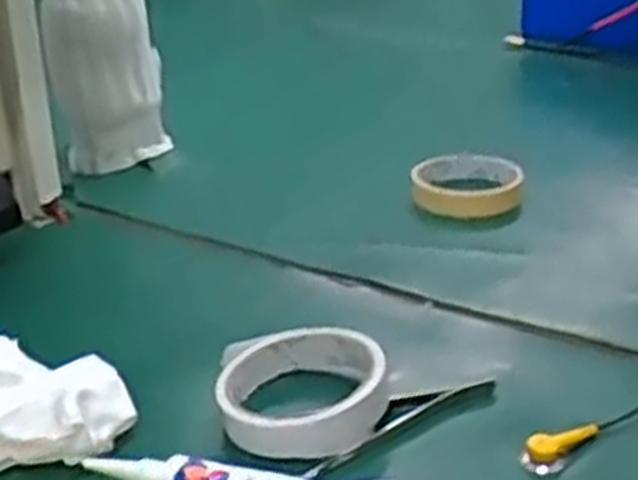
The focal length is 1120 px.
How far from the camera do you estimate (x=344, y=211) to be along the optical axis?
2.045 metres

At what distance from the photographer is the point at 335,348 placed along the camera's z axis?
613 mm

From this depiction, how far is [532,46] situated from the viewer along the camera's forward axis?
115.9 cm

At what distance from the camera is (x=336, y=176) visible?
6.700 ft

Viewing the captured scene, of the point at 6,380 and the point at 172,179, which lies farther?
the point at 172,179

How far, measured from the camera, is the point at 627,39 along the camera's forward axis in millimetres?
1074

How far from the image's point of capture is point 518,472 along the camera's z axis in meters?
0.544

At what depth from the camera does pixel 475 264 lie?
0.724 metres

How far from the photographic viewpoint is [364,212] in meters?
2.017

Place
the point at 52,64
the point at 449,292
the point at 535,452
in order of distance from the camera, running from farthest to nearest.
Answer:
1. the point at 52,64
2. the point at 449,292
3. the point at 535,452

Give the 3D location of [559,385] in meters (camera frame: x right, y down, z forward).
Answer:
(0.132, 0.080, 0.603)

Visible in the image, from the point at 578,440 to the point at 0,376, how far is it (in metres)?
0.290

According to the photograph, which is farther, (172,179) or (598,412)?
(172,179)

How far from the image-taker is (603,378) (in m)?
0.604

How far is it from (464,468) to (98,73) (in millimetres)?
469

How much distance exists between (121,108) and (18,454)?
38.7 cm

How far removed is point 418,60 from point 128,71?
100.8cm

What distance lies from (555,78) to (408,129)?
2.334 ft

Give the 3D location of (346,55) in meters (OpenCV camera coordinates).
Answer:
(0.049, -0.325, 1.990)

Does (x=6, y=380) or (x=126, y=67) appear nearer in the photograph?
(x=6, y=380)

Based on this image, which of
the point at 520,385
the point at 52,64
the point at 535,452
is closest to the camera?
the point at 535,452

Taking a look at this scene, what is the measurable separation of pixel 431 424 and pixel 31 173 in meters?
0.380

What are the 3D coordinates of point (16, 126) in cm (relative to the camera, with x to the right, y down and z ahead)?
(-20.7, -7.8, 79.7)
